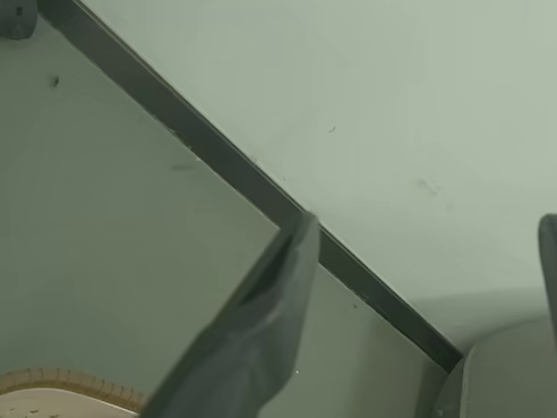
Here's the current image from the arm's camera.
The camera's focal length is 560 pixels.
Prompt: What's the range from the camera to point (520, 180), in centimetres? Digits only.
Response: 60.0

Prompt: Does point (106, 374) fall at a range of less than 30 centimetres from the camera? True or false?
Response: False.

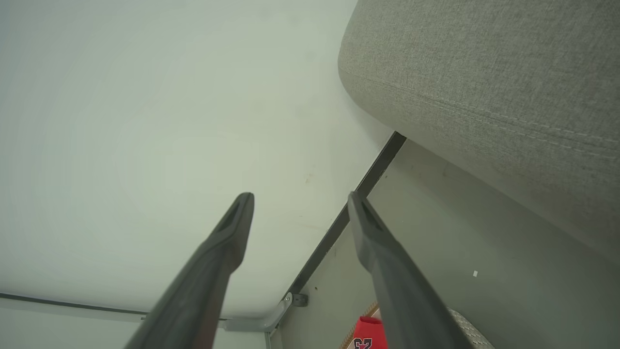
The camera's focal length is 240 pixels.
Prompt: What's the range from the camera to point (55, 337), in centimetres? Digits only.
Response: 60.8

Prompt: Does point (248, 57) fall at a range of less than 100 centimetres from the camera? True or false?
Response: True.

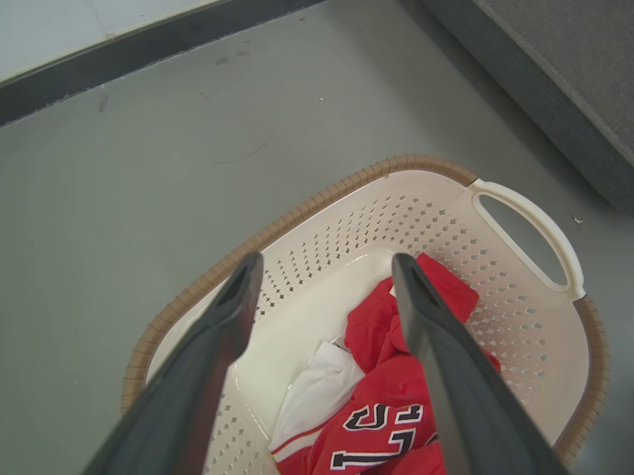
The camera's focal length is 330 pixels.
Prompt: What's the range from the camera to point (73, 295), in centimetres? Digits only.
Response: 34.3

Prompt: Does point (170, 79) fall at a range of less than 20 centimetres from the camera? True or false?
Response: False.

